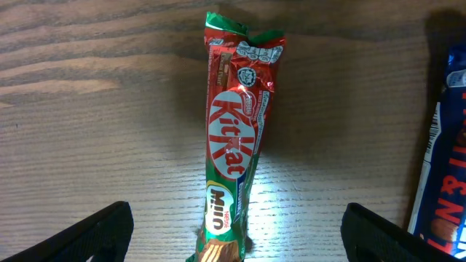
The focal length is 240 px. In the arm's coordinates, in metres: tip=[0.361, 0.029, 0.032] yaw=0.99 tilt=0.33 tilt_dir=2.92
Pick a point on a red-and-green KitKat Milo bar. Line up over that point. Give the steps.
Red-and-green KitKat Milo bar: pixel (237, 138)
Where the gripper would land: (237, 197)
Offset right in the picture ≈ -0.001 m
Offset up in the picture ≈ 0.028 m
Picture right, in the arm's axes = (cos(yaw), sin(yaw)) = (cos(0.99), sin(0.99)) = (0.549, 0.836)
Picture up, in the arm's axes = (-sin(yaw), cos(yaw)) = (-0.836, 0.549)
Move = offset right · picture right + offset up · picture up = -0.001 · (0.549, 0.836) + 0.028 · (-0.836, 0.549) = (-0.024, 0.015) m
Target = tip + move = (0.361, 0.029) + (-0.024, 0.015) = (0.337, 0.044) m
Length of the move = √((-0.024)² + 0.015²) = 0.028 m
Lined up already (within 0.02 m)? 0.028 ≥ 0.02, so no
